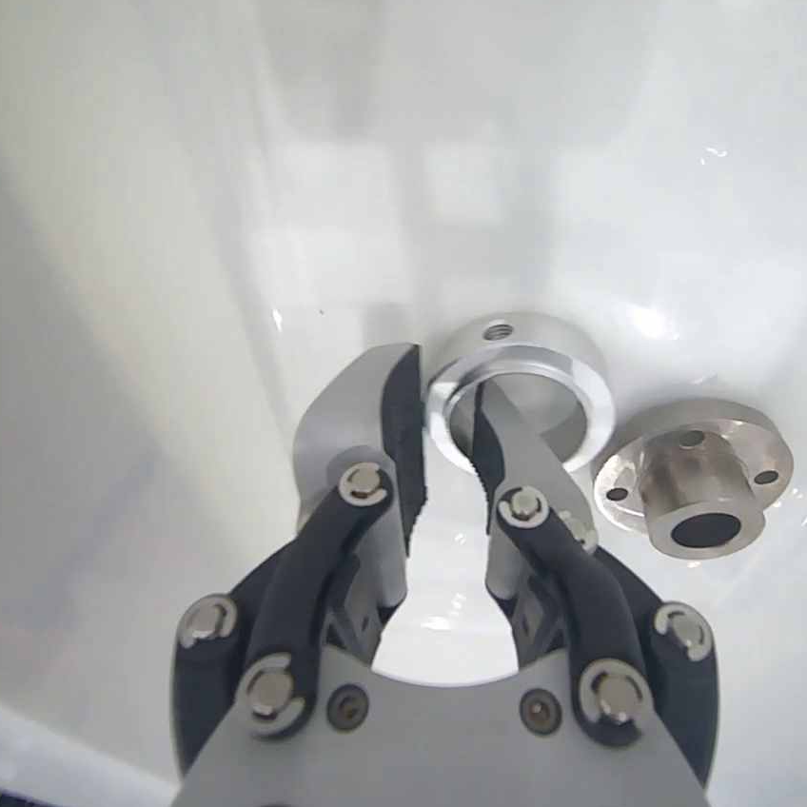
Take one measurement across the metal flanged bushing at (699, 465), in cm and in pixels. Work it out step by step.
Actual size ≈ 4.6 cm
Edge pixels: (653, 544), (737, 403)
Size in pixels = √((737 - 653)² + (544 - 403)²) = 164 px
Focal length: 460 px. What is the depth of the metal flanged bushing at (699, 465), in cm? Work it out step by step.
Depth = focal length × actual size / size in pixels = 460 × 4.6 / 164 = 12.9 cm
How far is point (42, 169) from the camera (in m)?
0.10
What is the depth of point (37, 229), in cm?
11.1
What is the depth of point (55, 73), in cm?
8.8
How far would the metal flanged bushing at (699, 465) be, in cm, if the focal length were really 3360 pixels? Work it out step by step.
Depth = focal length × actual size / size in pixels = 3360 × 4.6 / 164 = 94.2 cm
